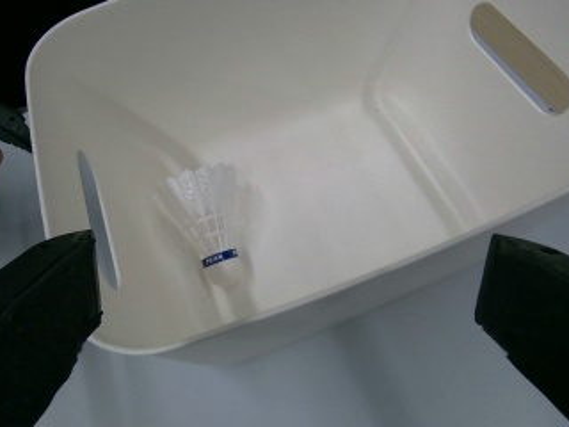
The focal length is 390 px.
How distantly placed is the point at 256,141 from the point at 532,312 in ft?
0.894

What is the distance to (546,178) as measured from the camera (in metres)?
0.236

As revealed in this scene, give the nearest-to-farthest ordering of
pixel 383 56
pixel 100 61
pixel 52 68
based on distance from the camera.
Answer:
1. pixel 52 68
2. pixel 100 61
3. pixel 383 56

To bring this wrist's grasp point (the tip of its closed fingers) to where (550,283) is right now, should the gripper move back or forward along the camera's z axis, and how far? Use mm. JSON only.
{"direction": "back", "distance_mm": 43}

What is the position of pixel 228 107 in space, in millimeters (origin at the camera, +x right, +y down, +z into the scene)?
(-44, -82, 296)

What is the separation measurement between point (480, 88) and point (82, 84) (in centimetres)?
25.0

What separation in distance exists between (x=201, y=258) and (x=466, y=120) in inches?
8.37

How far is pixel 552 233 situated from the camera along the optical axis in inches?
11.57

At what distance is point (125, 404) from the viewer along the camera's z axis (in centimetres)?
24.7

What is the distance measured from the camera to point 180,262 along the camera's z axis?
278mm

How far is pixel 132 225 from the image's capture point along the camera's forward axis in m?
0.237

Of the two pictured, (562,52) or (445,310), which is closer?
(562,52)

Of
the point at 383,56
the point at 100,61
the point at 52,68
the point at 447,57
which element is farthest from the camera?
the point at 383,56

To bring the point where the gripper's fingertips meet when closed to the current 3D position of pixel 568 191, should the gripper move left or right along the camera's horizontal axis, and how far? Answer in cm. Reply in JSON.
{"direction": "right", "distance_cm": 10.0}

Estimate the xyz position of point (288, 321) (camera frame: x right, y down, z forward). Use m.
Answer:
(0.001, 0.043, 0.154)

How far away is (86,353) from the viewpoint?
0.260 meters

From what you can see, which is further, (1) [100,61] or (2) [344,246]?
(2) [344,246]

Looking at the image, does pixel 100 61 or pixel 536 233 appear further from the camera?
pixel 536 233

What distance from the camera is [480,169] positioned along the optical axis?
0.940 ft

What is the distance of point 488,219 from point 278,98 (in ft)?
0.589

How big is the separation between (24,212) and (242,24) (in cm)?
23.7

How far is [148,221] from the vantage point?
0.882ft

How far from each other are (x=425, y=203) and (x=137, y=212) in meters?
0.211

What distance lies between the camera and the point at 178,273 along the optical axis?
0.896ft

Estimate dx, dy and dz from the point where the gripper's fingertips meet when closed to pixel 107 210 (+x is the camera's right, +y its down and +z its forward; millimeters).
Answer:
(-98, -8, 97)

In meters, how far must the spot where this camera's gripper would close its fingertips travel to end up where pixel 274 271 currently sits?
0.176

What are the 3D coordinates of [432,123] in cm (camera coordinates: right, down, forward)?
(11.5, -7.0, 31.4)
